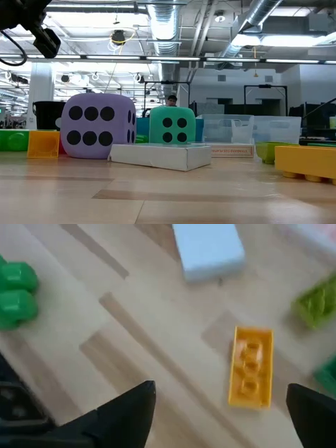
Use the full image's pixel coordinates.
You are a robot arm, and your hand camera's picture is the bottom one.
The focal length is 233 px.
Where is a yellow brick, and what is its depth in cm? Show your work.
Pixel: (250, 367)
Edges: (248, 407), (256, 328)
Size in the image = √((256 − 248)² + (407 − 328)²) = 79 px
Physical size ≈ 6.4 cm
Depth = focal length × physical size ÷ size in the image = 233 × 6.4 ÷ 79 = 18.9 cm
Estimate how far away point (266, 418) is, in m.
0.193
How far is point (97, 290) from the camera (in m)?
0.233
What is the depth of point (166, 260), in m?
0.241
